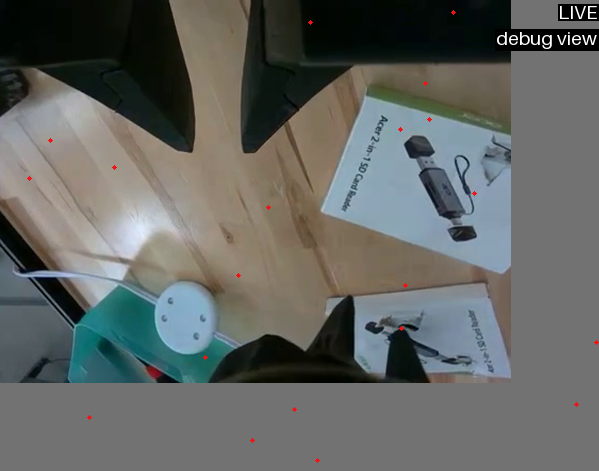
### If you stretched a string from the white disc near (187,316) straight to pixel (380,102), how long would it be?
approx. 10.2 in

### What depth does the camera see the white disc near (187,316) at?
approx. 13.0 in

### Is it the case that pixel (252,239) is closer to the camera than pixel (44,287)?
yep

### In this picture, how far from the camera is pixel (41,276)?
approx. 15.3 in

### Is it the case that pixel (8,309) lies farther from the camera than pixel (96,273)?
yep

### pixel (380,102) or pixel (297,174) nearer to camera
pixel (380,102)

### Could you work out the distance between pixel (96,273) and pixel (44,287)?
approx. 3.2 in

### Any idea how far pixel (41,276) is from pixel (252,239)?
approx. 10.7 in

